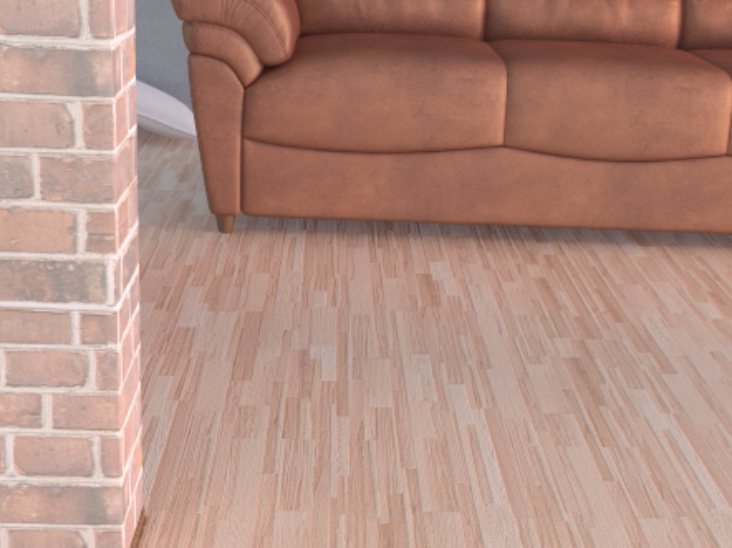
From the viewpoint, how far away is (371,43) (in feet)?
12.5

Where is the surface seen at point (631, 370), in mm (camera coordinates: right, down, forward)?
(503, 181, 2756)

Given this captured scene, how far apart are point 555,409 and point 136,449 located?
2.81ft

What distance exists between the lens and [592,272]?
3473 millimetres

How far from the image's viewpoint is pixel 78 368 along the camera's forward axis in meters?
1.76

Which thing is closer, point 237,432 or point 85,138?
point 85,138

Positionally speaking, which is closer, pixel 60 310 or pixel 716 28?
pixel 60 310

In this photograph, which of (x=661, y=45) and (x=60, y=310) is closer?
(x=60, y=310)

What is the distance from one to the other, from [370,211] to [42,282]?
6.51ft

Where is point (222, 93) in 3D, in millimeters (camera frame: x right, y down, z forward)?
(-341, -429, 3593)

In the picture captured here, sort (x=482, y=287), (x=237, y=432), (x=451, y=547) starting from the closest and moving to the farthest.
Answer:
(x=451, y=547), (x=237, y=432), (x=482, y=287)

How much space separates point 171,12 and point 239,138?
1606 mm

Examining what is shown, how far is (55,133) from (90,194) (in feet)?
0.26

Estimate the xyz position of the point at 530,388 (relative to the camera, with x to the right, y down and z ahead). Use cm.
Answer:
(30, 21, 263)

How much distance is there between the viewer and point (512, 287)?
3.31 metres

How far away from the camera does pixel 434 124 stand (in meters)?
3.61

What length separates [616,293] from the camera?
3.29 metres

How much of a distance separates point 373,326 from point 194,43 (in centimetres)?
98

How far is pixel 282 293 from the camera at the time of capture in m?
3.18

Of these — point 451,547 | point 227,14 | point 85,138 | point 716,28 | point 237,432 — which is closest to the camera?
point 85,138

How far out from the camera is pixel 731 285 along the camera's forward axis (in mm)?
3403

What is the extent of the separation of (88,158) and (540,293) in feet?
5.65

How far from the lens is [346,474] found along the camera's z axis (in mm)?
2208
